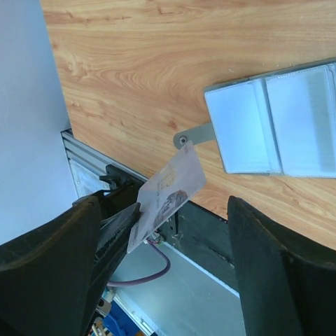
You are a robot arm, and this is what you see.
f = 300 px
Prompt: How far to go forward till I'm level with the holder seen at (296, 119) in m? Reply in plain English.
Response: About 0.117 m along the axis.

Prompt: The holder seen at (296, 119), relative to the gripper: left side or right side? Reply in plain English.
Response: It's right for the holder seen at (296, 119).

